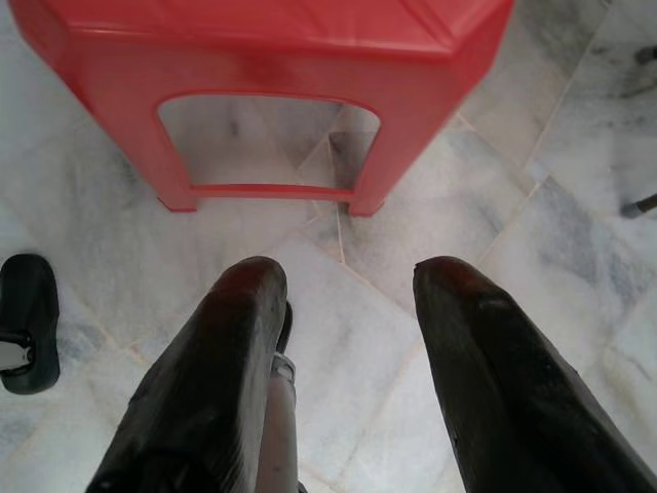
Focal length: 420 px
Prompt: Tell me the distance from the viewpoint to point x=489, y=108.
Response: 705 millimeters

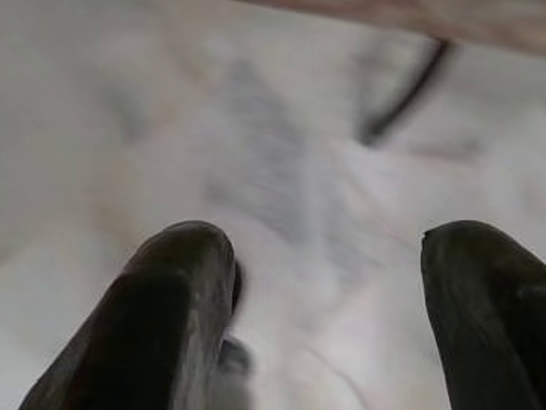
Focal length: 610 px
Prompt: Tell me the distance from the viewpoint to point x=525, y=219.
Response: 688 millimeters

